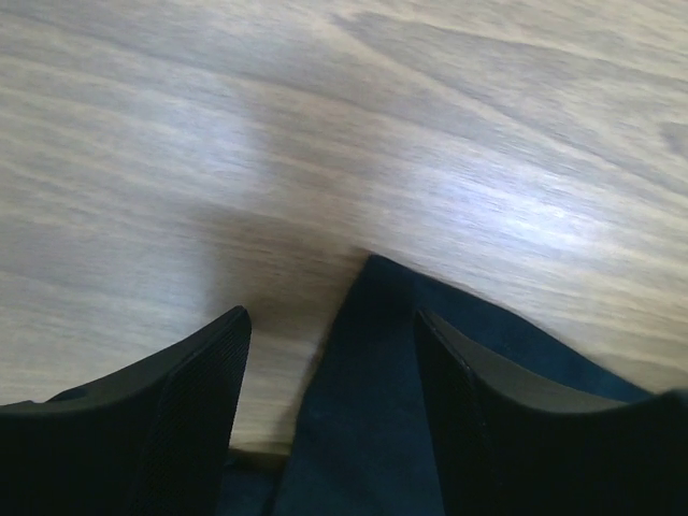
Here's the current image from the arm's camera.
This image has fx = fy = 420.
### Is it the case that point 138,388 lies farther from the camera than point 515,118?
Nope.

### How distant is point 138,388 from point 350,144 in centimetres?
10cm.

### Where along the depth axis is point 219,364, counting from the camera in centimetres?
12cm.

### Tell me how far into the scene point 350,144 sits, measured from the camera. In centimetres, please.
14cm.

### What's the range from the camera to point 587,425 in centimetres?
4cm.

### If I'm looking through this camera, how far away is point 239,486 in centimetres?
17cm.

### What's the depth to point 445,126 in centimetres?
14cm.

